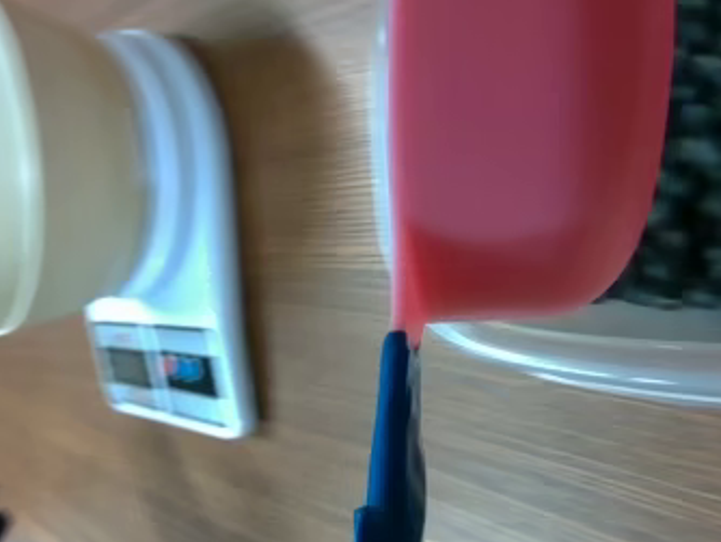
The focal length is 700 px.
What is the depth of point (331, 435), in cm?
34.3
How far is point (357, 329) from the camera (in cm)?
31.9
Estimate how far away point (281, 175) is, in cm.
33.9
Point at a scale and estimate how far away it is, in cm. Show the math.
Location: (169, 340)
Opposite edges: (136, 31), (176, 424)
Size in pixels = √((176 − 136)² + (424 − 31)²) = 395 px
Real size ≈ 21.4 cm
Distance from the camera = focal length × real size ÷ size in pixels = 700 × 21.4 ÷ 395 = 37.9 cm
